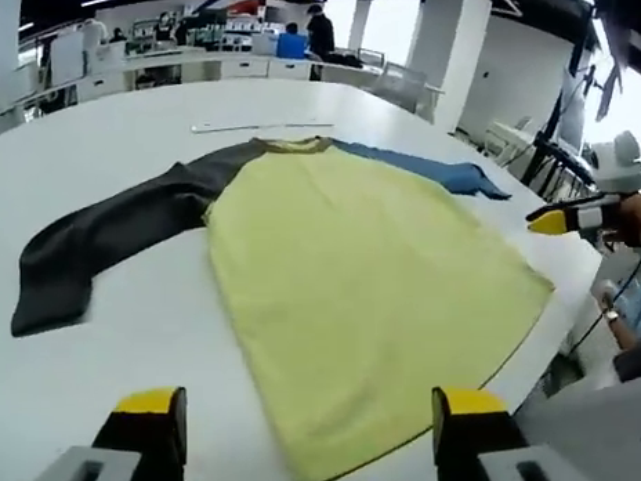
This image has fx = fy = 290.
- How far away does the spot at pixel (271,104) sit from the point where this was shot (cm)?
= 68
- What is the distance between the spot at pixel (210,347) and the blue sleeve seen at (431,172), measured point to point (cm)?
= 46
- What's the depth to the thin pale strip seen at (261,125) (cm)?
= 53
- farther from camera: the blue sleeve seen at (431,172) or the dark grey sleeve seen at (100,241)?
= blue sleeve
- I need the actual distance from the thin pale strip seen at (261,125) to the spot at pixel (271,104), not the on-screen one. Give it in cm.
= 19
